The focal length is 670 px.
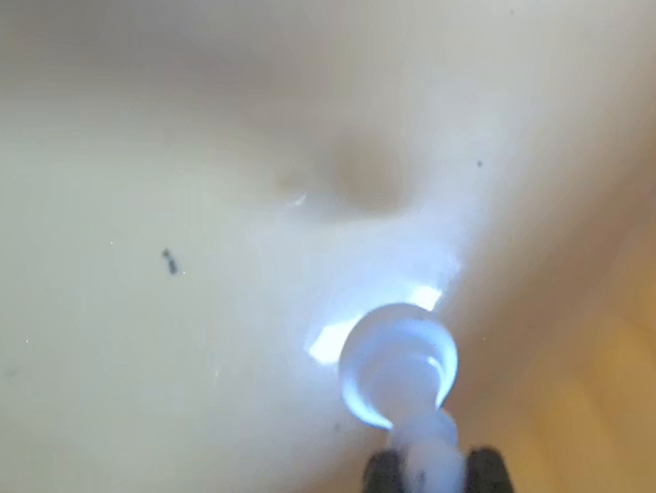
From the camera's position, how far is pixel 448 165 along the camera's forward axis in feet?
0.44

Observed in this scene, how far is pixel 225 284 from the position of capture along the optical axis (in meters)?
0.15

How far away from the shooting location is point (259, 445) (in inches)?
6.41

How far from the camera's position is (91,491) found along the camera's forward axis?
170mm

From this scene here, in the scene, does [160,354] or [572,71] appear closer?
[572,71]

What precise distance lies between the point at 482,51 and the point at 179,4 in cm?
5.7

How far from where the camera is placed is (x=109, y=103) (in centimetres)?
13.0

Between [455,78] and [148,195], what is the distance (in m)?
0.06

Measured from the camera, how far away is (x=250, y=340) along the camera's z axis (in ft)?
0.50

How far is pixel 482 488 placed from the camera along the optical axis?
0.09 metres

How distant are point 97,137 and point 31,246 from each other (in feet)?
0.08

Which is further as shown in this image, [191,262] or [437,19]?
[191,262]

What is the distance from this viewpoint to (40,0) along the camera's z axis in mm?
123

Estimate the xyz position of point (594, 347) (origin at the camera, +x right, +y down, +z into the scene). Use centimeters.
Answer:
(6.0, 2.1, 14.8)

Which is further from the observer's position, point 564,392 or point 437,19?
point 564,392

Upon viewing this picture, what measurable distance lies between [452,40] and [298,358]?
72 mm

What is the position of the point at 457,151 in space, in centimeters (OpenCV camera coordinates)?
(2.6, -1.8, 13.2)

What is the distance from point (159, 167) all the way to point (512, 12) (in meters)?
0.07

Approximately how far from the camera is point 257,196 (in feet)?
0.45

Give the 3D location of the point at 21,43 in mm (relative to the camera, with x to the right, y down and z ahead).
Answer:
(-54, -35, 126)

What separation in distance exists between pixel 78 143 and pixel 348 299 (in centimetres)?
6.0
